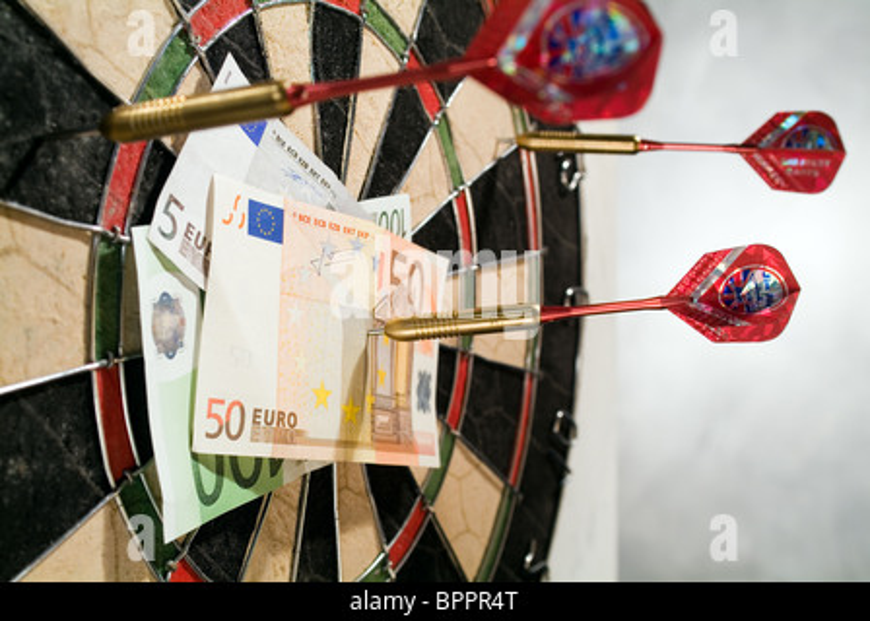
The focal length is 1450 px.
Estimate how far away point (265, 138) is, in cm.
42.5
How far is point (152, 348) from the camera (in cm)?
38.6
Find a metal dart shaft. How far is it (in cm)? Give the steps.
Location: (263, 101)
Edge pixels: (100, 129), (492, 63)
Size in the image = √((492 - 100)² + (129 - 63)²) = 398 px
True size ≈ 9.2 cm
Distance from the camera = focal length · true size / size in the image = 1450 · 9.2 / 398 = 33.5 cm
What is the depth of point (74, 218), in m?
0.37
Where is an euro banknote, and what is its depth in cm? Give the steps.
Location: (175, 406)
Edge pixels: (136, 228), (218, 515)
Size in the image = √((218 - 136)² + (515 - 228)²) = 298 px
True size ≈ 8.1 cm
Distance from the camera = focal length · true size / size in the image = 1450 · 8.1 / 298 = 39.4 cm
